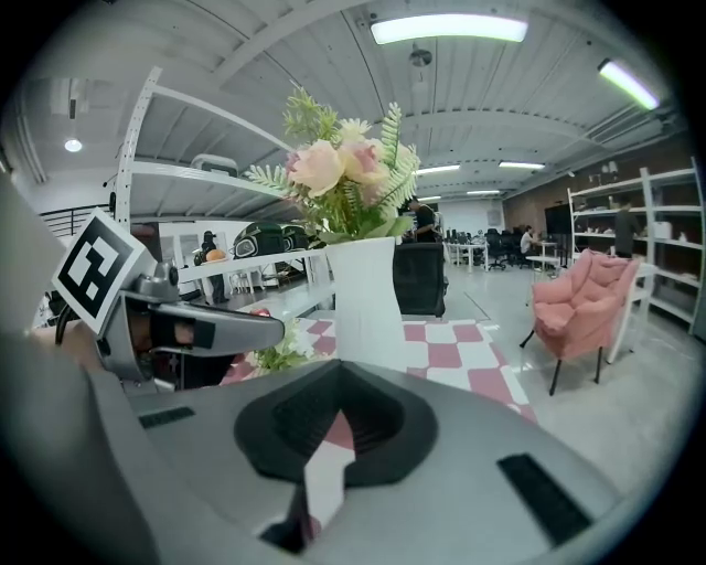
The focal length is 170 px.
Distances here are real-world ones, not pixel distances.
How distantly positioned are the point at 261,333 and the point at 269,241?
3.598ft

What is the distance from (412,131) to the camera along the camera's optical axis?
213.5 cm

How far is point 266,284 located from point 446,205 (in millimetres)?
5978

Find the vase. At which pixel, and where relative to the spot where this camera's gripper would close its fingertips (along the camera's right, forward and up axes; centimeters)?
(367, 298), offset (3.0, 5.6, 3.6)

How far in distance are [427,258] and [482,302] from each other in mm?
1816

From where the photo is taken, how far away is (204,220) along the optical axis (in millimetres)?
1009

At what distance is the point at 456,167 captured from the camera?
8.820 feet

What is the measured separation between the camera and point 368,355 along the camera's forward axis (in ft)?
0.549

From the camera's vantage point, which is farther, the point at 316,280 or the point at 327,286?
the point at 316,280

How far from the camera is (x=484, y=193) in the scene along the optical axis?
13.529 ft

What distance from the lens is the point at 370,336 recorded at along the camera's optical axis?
16.4 cm

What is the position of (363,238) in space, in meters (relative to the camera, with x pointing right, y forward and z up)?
(0.018, 0.154, 0.040)

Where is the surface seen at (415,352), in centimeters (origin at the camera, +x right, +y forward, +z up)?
(15.3, 32.6, -15.3)

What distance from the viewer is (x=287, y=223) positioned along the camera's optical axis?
1.862 metres

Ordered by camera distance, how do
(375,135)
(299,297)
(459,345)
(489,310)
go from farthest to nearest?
(375,135), (489,310), (299,297), (459,345)

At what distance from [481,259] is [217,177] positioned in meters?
6.194

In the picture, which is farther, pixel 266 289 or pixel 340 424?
pixel 266 289

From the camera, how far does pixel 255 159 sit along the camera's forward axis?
42.35 inches
